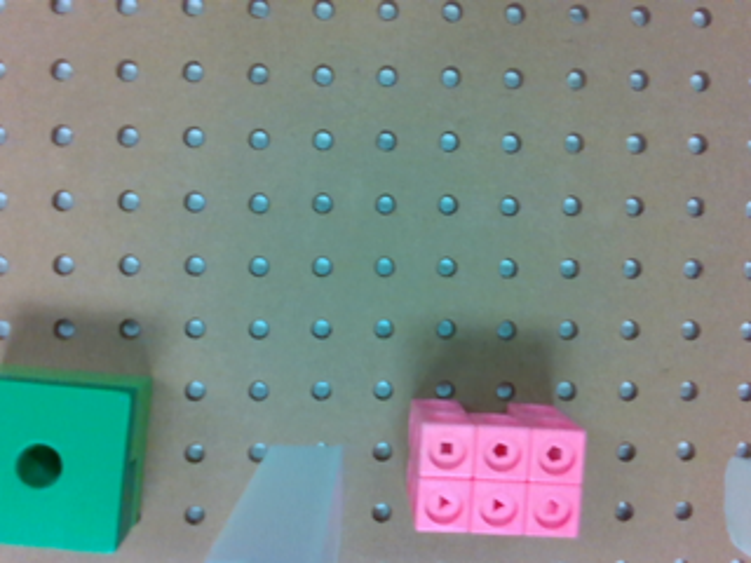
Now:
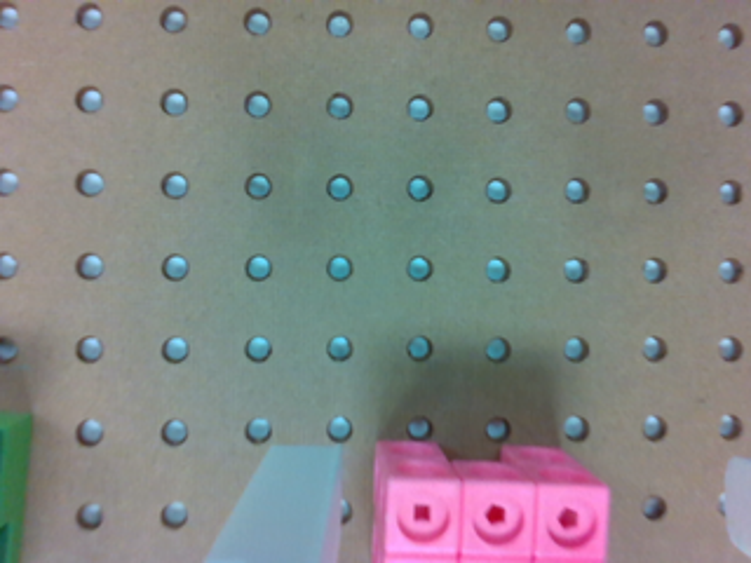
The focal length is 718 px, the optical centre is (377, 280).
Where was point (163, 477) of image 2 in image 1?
[251, 424]
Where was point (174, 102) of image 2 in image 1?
[259, 138]
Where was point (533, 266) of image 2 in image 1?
[536, 265]
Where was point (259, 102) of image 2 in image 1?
[323, 138]
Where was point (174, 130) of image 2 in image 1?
[259, 160]
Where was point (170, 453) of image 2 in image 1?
[255, 407]
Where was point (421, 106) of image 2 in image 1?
[450, 140]
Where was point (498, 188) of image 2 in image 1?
[509, 204]
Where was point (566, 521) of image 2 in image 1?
[553, 456]
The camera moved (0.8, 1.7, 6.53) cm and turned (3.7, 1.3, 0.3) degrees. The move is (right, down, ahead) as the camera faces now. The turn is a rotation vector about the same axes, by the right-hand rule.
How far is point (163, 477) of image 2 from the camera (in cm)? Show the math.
Same point in image 1: (251, 424)
Lens distortion: small
Without the rotation = (251, 424) rotated by (-3.7, -1.3, -0.3) degrees = (233, 474)
Shift in x = 233 - 163 = 70 px
Pixels from centre = 233 - 377 = -144 px
Depth = (focal length * move right - pixels from centre * move ahead) / shift = (718 * 0.8 - (-144) * 6.53) / 70 = (574.4 - (-940.32)) / 70 = 1514.72 / 70 = 21.6 cm
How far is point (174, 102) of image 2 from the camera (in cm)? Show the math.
Same point in image 1: (259, 138)
Lens distortion: small
Without the rotation = (259, 138) rotated by (-3.7, -1.3, -0.3) degrees = (243, 186)
Shift in y = 186 - 102 = 84 px
Pixels from centre = 186 - 280 = -94 px
Depth = (focal length * move down - pixels from centre * move ahead) / shift = (718 * 1.7 - (-94) * 6.53) / 84 = (1220.6 - (-613.82)) / 84 = 1834.42 / 84 = 21.8 cm
